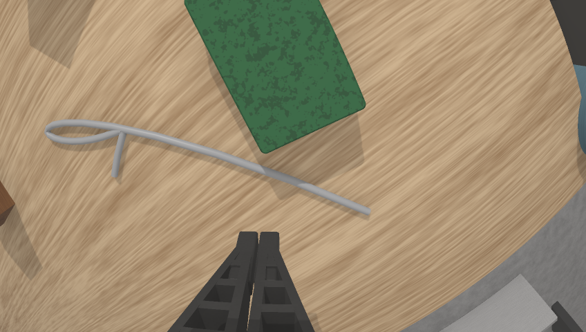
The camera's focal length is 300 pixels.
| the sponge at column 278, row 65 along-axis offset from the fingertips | 6.2 centimetres. |
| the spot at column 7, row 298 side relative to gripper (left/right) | Left. |
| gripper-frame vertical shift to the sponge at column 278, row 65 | Up 5.7 centimetres. |
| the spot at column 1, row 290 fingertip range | 44.8 centimetres. |
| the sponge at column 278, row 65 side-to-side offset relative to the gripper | Right 0.6 centimetres. |
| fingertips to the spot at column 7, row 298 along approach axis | 8.0 centimetres. |
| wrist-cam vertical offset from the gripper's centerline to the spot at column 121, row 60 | Up 6.6 centimetres. |
